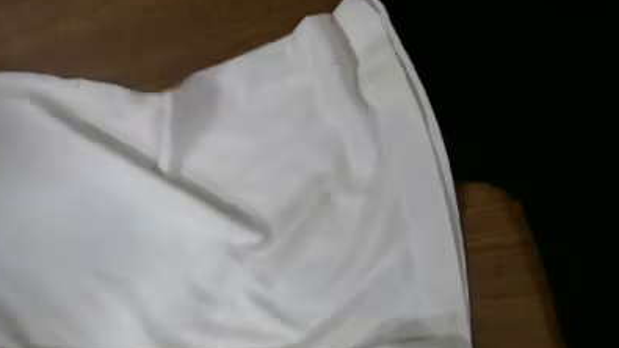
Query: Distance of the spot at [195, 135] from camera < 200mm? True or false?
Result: false
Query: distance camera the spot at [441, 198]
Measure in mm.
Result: approx. 308mm
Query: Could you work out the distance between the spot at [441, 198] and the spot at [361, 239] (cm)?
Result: approx. 5.3cm
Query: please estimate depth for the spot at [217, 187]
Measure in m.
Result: approx. 0.337m
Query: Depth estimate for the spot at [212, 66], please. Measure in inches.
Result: approx. 13.7in
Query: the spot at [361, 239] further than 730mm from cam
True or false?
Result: false
